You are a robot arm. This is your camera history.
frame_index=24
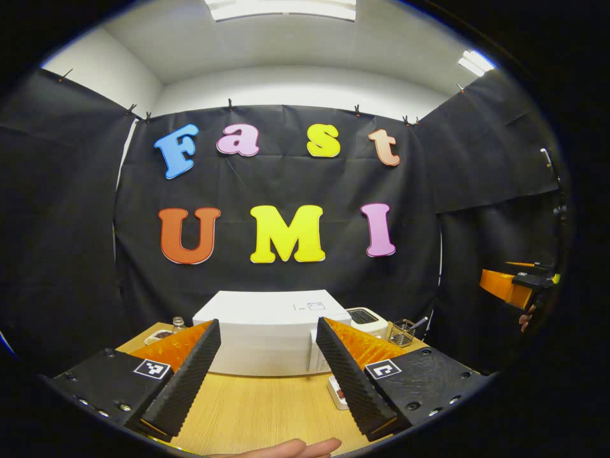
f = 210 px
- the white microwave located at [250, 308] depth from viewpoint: 498mm
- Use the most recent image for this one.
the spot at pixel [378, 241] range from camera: 942mm
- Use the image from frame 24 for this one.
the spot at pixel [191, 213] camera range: 817mm
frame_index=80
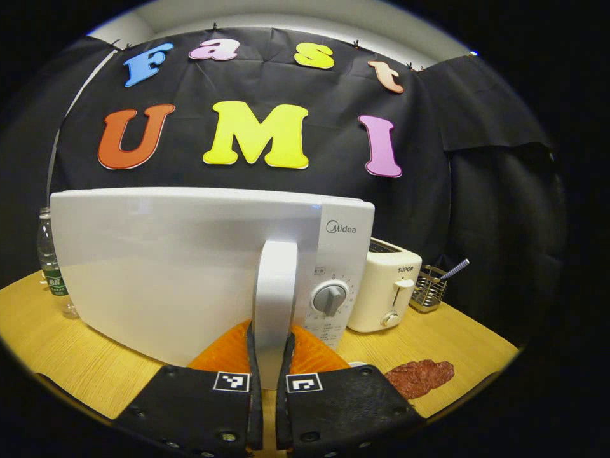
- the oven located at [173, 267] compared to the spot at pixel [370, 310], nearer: The oven located at [173, 267]
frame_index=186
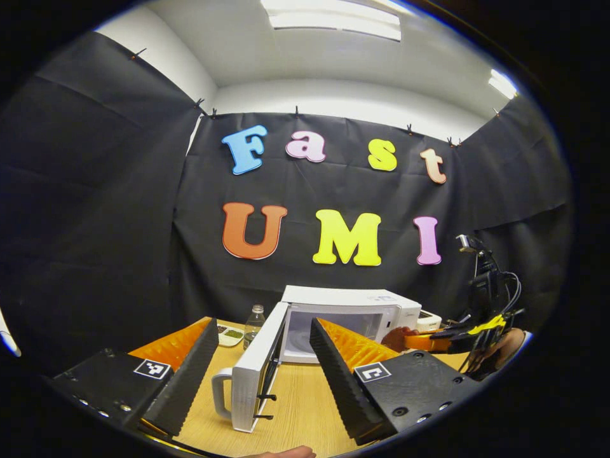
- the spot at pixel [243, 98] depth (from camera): 1524mm
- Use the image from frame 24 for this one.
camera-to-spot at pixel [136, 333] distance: 637mm
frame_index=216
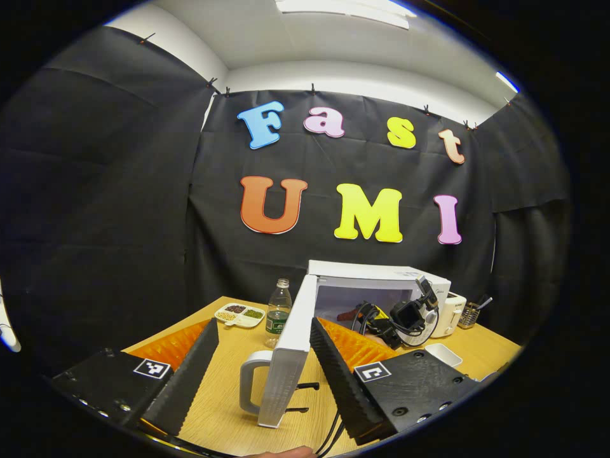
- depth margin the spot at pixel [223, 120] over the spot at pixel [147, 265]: 286mm
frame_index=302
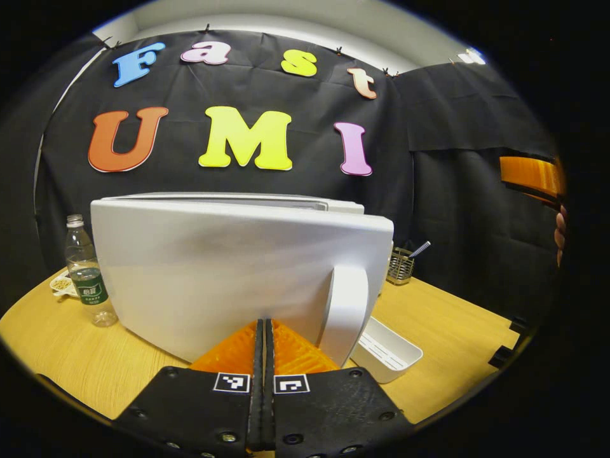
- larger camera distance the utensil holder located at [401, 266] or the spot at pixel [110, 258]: The utensil holder located at [401, 266]
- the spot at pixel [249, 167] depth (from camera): 671mm
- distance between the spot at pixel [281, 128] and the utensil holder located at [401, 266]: 687mm
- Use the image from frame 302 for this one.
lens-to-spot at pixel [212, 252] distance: 126mm
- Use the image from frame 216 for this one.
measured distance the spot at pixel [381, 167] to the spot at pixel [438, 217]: 411mm
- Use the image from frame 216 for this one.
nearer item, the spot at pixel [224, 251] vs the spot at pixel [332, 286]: The spot at pixel [332, 286]
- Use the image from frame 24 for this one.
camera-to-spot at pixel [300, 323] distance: 424mm
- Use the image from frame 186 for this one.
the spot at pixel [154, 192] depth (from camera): 694mm
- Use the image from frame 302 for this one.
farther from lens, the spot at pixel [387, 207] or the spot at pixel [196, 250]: The spot at pixel [387, 207]
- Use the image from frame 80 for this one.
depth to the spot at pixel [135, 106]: 410mm
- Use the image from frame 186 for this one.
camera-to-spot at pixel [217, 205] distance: 901mm
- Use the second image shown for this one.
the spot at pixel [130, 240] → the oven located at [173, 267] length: 44mm
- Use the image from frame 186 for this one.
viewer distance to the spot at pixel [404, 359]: 71mm
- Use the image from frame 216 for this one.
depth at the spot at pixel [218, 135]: 881mm
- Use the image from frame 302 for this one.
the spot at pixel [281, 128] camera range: 701mm
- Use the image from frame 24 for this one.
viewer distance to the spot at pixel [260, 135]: 943mm
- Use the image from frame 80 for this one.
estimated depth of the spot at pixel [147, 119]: 448mm
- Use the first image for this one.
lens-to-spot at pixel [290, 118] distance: 992mm
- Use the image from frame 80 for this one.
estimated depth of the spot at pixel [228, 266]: 127mm
